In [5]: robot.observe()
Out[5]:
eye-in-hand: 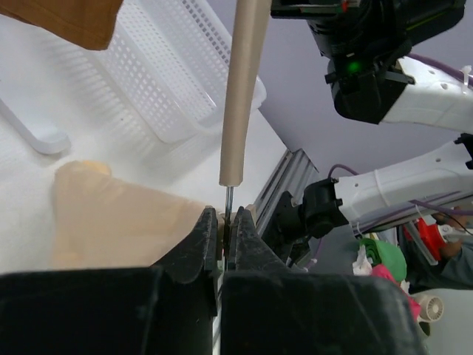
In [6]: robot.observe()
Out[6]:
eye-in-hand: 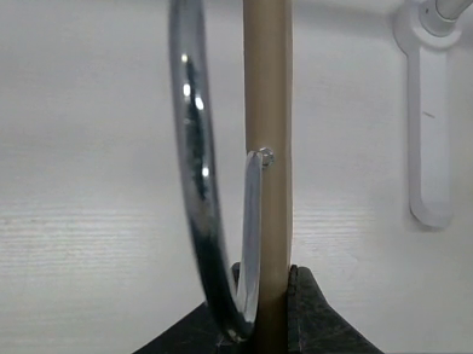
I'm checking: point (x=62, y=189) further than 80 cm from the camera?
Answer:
No.
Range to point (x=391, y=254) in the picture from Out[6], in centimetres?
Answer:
38.9
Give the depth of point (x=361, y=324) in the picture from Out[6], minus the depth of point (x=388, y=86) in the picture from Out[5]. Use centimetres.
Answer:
8.1
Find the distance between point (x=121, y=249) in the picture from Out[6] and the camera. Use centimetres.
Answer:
35.1
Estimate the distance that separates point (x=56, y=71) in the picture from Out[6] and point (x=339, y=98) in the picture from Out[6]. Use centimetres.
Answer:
22.3
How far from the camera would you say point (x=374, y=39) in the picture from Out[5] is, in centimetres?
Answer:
27.3
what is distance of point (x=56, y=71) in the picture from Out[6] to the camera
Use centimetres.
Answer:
37.0
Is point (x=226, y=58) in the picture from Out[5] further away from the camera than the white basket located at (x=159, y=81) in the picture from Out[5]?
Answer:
Yes.
